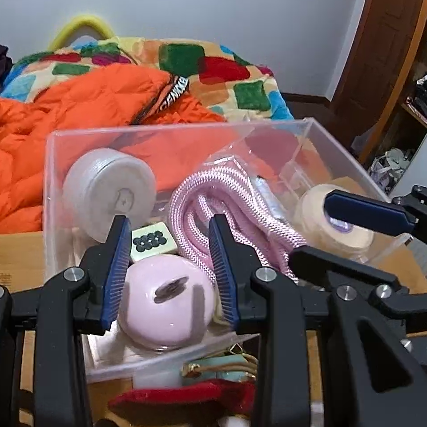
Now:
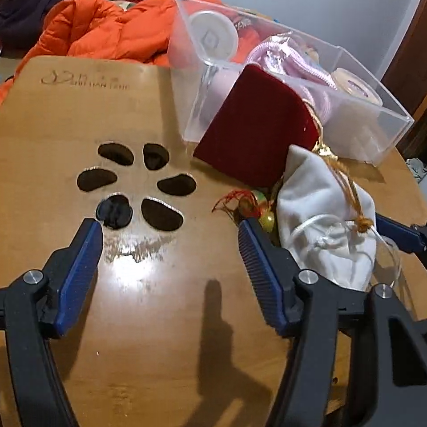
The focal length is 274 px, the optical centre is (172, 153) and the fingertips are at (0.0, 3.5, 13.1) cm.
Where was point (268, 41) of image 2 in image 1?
[203, 170]
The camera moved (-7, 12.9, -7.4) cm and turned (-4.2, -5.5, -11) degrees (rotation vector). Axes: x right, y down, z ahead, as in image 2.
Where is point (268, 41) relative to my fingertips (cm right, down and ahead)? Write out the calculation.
In image 1: (203, 170)
Lens distortion: too large to triangulate
Depth by eye ~ 27.9 cm
Right of the camera ~ 10.9 cm
Down from the camera ~ -12.7 cm
Offset = (right, down, depth) - fingertips = (10.9, -12.7, 27.9) - (0.0, 3.5, 13.1) = (10.9, -16.2, 14.8) cm
Between the fingers? no
